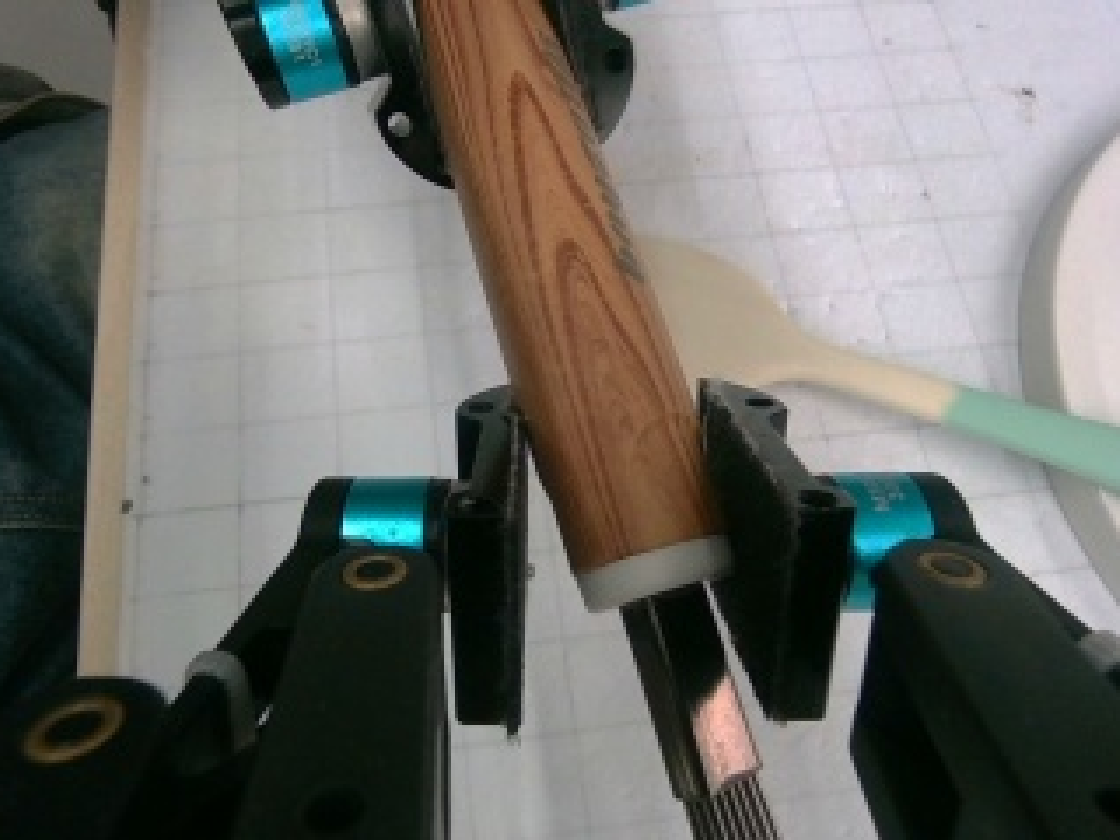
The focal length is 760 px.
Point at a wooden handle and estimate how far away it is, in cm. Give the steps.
Location: (603, 404)
Edge pixels: (495, 311), (638, 266)
Apparent size = sqrt((638 - 495)^2 + (311 - 266)^2) = 150 px
Actual size: about 1.9 cm
Distance = focal length * actual size / apparent size = 760 * 1.9 / 150 = 9.6 cm
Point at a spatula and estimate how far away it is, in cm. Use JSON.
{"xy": [743, 344], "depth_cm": 18.7}
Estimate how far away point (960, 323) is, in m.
0.199
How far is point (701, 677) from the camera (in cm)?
8.4
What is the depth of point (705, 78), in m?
0.224
